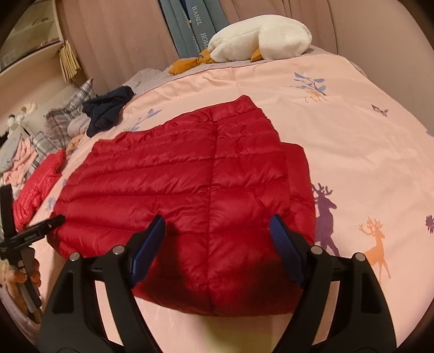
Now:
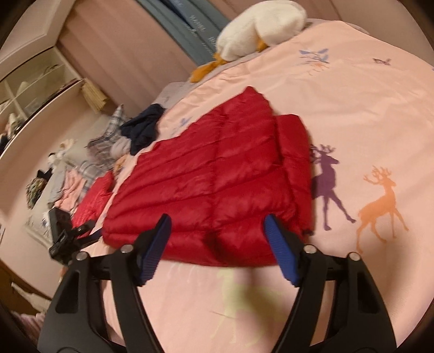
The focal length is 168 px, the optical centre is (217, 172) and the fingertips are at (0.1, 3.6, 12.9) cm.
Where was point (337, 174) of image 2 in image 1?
[334, 219]
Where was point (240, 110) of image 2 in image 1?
[235, 122]
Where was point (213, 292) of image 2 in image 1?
[192, 333]
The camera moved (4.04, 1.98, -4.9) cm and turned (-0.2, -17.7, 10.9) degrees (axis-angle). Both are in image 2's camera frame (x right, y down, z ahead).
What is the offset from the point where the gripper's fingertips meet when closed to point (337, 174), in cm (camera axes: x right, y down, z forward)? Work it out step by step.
Same point in image 1: (334, 219)
Lens distortion: too large to triangulate
Depth by eye ≈ 14.3 cm
Right of the camera ≈ 12.6 cm
Down from the camera ≈ 0.1 cm
From the fingertips = (right, down, depth) - fingertips = (12.6, 0.1, 14.3) - (0.1, 3.6, 12.9) = (12.5, -3.5, 1.4) cm
Is that point where the fingertips would close? no
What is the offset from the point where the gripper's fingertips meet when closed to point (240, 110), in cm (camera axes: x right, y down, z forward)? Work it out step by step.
Same point in image 1: (235, 122)
Lens distortion: small
Corrected for the turn = (235, 122) rotated by (0.2, 17.7, -10.9) degrees = (280, 110)
Shift in x = 280 - 240 = 40 px
Pixels from centre = 280 - 217 = 63 px
Depth = (focal length * move right - pixels from centre * move ahead) / shift = (168 * 4.04 - 63 * (-4.9)) / 40 = (678.72 - (-308.7)) / 40 = 987.42 / 40 = 24.7 cm
Right of the camera ≈ 3.6 cm
Down from the camera ≈ -9.7 cm
From the fingertips = (right, down, depth) - fingertips = (3.6, -9.7, 24.7) - (0.1, 3.6, 12.9) = (3.5, -13.3, 11.8) cm
Is that point where the fingertips would close? no
